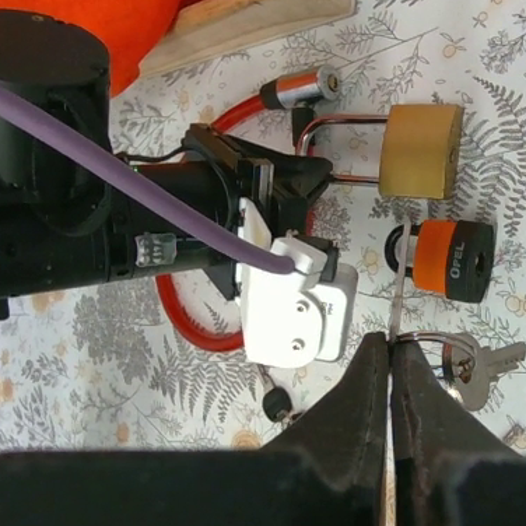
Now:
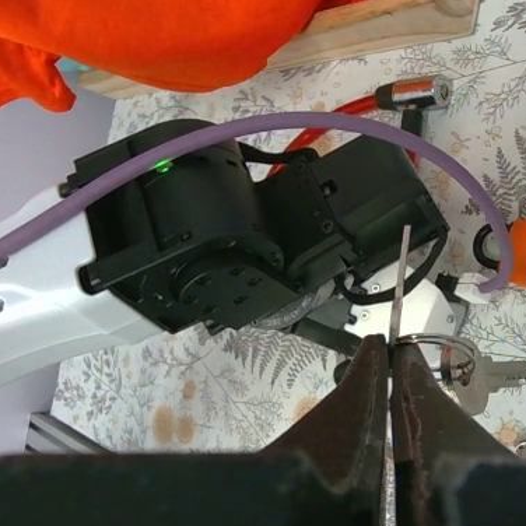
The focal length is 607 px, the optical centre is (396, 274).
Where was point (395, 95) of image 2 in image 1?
[279, 94]
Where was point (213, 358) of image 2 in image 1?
[141, 397]
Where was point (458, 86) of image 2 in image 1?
[347, 74]
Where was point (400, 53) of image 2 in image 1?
[283, 43]
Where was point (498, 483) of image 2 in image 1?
on the gripper
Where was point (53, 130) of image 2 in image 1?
out of view
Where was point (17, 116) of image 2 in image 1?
out of view
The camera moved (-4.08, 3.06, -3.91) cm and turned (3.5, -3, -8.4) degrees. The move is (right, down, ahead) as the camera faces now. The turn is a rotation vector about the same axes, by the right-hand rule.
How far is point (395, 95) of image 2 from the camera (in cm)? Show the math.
Same point in image 1: (279, 94)
Lens distortion: small
With the camera's turn undone = (279, 94) rotated by (-3.5, 3, 8.4) degrees = (337, 122)
Disparity in x = 337 - 395 = -58 px
Pixels from centre = 337 - 396 = -59 px
Depth = (focal length * move right - pixels from centre * move ahead) / disparity = (607 * (-4.08) - (-59) * (-3.91)) / (-58) = (-2476.56 - 230.69) / (-58) = -2707.25 / (-58) = 46.7 cm
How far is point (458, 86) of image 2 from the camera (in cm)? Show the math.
Same point in image 1: (347, 74)
Lens distortion: small
With the camera's turn undone = (347, 74) rotated by (-3.5, 3, 8.4) degrees = (406, 112)
Disparity in x = 406 - 458 = -52 px
Pixels from centre = 406 - 396 = 10 px
Depth = (focal length * move right - pixels from centre * move ahead) / disparity = (607 * (-4.08) - 10 * (-3.91)) / (-52) = (-2476.56 - (-39.1)) / (-52) = -2437.46 / (-52) = 46.9 cm
